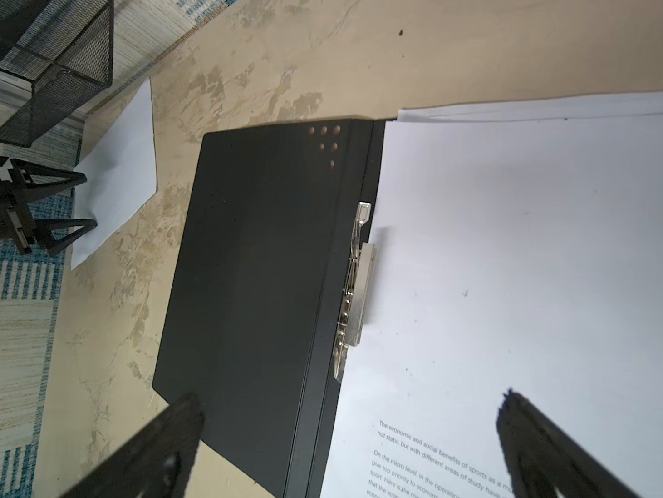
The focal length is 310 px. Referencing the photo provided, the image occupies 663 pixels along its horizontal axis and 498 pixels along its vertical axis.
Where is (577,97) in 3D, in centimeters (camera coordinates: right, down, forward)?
(15.0, -8.7, 17.5)

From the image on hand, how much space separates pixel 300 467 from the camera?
10.07 inches

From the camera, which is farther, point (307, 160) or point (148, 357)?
point (148, 357)

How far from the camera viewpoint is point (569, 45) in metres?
0.181

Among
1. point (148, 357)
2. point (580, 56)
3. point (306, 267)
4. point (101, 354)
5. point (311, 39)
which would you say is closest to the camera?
point (580, 56)

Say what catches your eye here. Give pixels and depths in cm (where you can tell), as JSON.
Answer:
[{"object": "metal clip", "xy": [356, 291], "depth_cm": 22.2}, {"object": "counter", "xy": [439, 42], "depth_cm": 23.2}, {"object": "loose blank sheet", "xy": [122, 173], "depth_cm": 53.5}, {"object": "mesh rack", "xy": [38, 65]}]

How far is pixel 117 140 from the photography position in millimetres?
567

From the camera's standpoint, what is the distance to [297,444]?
0.260 m

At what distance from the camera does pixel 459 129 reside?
0.211 meters

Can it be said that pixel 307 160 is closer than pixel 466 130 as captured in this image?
No

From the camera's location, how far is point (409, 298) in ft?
0.718

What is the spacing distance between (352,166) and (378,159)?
0.078ft

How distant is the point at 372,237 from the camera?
24.1 cm

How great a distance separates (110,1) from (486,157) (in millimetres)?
514

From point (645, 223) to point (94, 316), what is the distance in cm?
67.5

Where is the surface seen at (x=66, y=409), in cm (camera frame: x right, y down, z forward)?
(-43.7, 24.7, 54.4)

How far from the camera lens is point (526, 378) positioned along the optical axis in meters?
0.174

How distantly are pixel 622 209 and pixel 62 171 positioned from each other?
2.156ft
